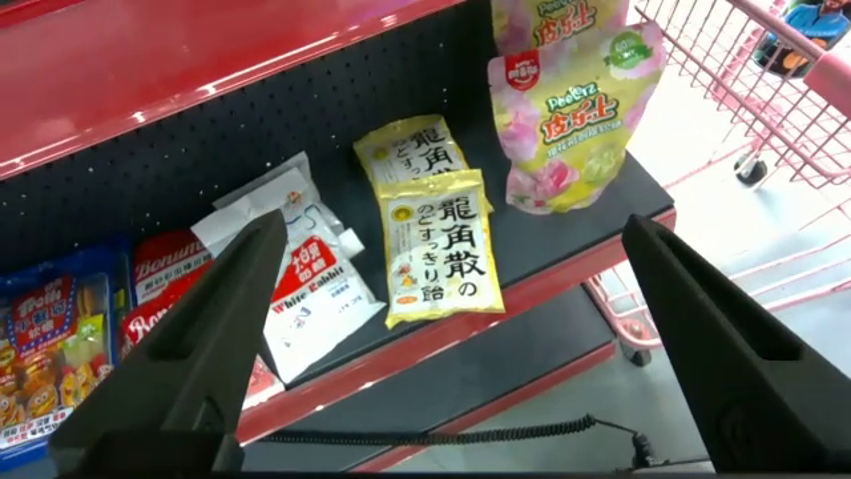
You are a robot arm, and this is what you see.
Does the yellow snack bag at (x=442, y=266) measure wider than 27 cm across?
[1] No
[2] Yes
1
